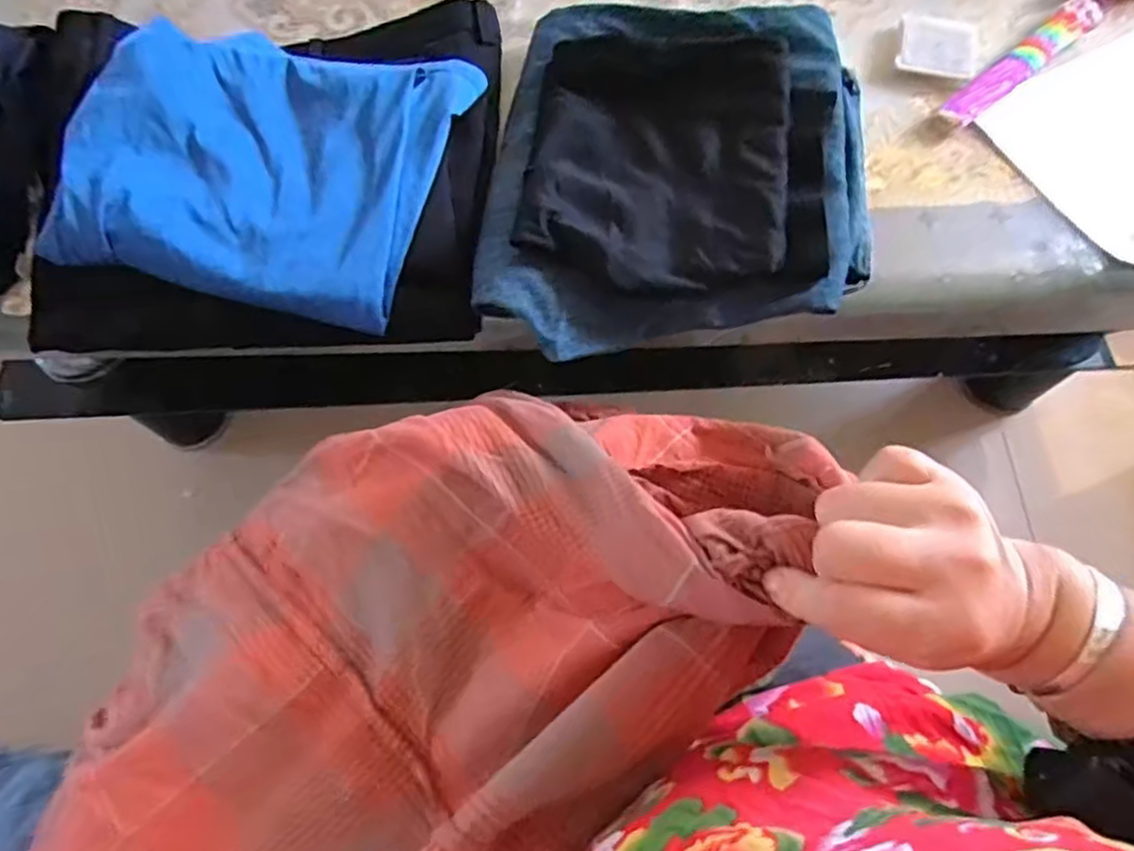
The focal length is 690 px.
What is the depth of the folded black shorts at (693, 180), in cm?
54.4
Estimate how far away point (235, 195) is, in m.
0.53
